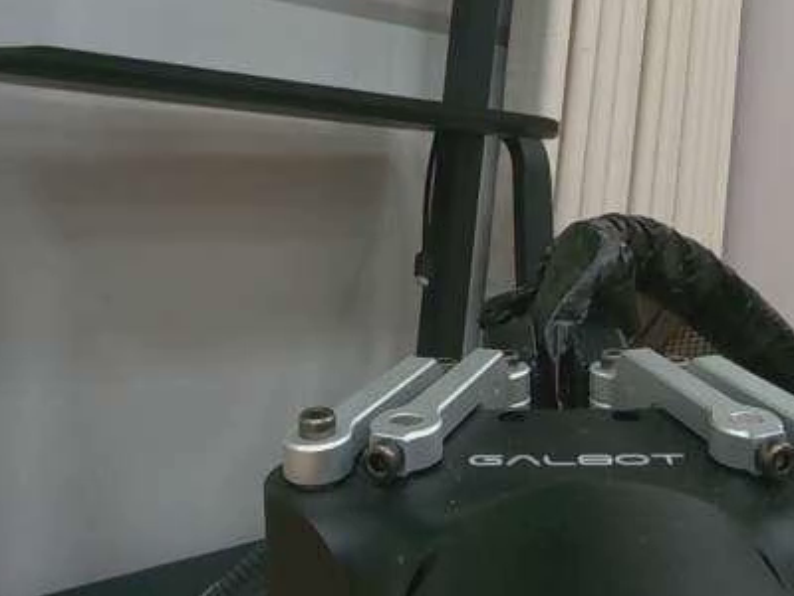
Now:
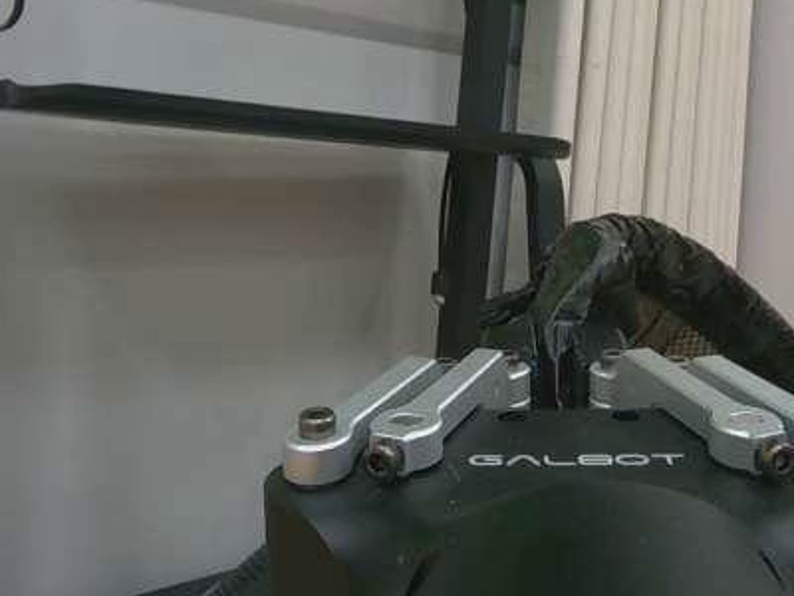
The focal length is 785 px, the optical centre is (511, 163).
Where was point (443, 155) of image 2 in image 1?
[429, 135]
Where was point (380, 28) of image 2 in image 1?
[365, 5]
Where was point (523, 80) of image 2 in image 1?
[510, 61]
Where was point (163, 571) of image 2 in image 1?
[136, 554]
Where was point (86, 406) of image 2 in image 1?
[57, 385]
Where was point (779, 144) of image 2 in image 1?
[767, 130]
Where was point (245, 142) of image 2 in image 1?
[225, 117]
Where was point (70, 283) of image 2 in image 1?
[42, 259]
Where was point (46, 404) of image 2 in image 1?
[16, 383]
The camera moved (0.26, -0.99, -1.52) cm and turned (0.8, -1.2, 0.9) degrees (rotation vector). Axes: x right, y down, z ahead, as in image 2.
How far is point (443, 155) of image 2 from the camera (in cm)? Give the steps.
Same point in image 1: (429, 135)
Lens distortion: small
Corrected for the turn = (429, 135) rotated by (-0.8, 1.2, -0.9) degrees = (445, 147)
Shift in y = 147 - 155 = -8 px, too small to triangulate
Estimated depth ≈ 103.2 cm
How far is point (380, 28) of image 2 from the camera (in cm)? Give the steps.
Same point in image 1: (365, 5)
Lens distortion: small
Corrected for the turn = (365, 5) rotated by (-0.8, 1.2, -0.9) degrees = (380, 19)
Shift in y = 19 - 28 = -9 px, too small to triangulate
Estimated depth ≈ 96.5 cm
